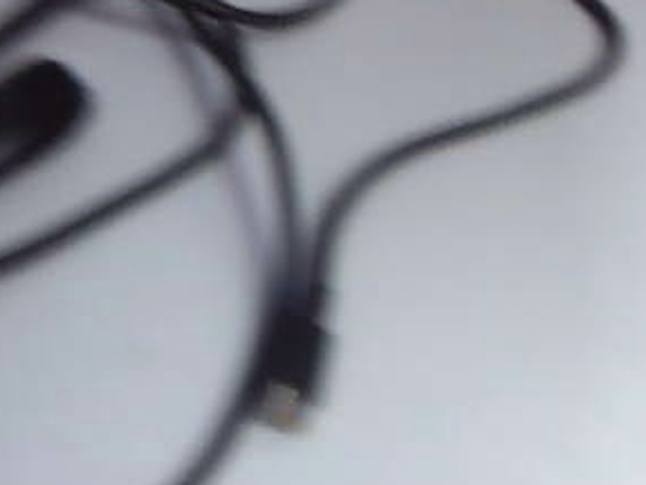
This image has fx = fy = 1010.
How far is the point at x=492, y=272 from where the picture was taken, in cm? 22.2 cm
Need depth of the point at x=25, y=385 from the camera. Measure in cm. 19.2 cm
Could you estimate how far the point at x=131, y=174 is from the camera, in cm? 23.1 cm
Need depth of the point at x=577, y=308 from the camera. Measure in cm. 21.8 cm
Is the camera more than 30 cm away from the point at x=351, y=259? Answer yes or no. No
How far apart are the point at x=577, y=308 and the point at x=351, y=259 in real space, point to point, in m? 0.051 m
